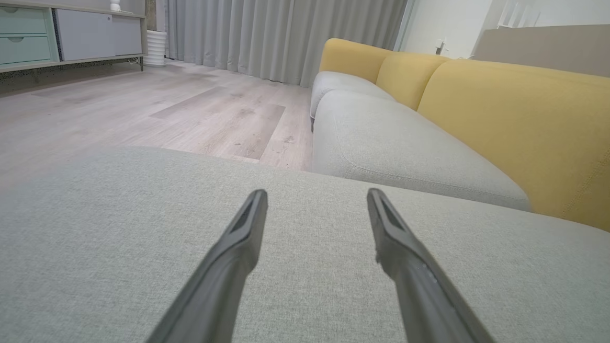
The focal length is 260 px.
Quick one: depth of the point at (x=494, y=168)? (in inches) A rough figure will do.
around 29 in
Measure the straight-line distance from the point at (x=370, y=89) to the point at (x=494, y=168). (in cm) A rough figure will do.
around 128 cm
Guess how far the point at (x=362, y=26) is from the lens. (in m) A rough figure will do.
around 3.24 m
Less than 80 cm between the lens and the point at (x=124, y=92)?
no
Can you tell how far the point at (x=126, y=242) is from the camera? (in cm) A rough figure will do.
around 24 cm
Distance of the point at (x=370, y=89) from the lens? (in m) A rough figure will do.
around 1.87 m
